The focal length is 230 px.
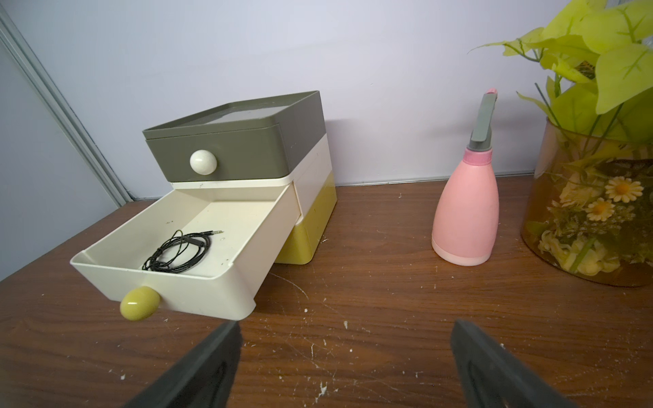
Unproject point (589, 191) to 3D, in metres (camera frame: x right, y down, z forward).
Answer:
(0.281, -0.015, 0.255)

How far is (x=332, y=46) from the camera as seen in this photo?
0.460m

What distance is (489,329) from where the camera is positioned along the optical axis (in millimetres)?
256

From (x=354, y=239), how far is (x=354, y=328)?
0.158m

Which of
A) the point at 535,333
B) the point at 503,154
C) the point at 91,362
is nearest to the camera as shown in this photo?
the point at 535,333

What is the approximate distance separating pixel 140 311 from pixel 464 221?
0.372 metres

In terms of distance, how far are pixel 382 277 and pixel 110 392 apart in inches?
13.83

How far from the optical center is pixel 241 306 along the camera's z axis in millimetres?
223

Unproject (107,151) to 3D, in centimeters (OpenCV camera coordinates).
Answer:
(-66.0, -14.3, 65.3)

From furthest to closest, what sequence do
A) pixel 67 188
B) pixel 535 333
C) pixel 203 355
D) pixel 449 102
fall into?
1. pixel 67 188
2. pixel 449 102
3. pixel 535 333
4. pixel 203 355

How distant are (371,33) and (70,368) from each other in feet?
2.202

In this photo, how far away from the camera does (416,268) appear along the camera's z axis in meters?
0.343

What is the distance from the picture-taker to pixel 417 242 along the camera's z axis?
0.388 metres

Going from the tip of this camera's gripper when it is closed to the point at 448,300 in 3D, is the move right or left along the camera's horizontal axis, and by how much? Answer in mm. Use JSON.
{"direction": "right", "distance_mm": 140}

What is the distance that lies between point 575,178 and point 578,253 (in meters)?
0.090

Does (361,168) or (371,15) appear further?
(361,168)

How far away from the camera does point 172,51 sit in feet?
1.645

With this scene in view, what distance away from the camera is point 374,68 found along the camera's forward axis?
468 mm

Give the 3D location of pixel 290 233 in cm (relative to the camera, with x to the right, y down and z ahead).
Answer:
(-7.0, 3.9, 34.2)

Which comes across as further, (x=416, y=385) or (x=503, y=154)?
(x=503, y=154)

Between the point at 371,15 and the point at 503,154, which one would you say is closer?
the point at 371,15

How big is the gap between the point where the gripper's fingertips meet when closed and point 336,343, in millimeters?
201

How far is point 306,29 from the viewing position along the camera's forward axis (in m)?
0.453

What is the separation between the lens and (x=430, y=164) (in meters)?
0.543

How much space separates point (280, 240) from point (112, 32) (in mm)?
612

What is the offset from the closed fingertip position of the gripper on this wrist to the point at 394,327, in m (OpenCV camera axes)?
(0.067, 0.086, 0.180)

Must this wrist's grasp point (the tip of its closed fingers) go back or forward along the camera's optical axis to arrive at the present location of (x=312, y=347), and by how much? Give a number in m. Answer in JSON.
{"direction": "forward", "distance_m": 0.174}
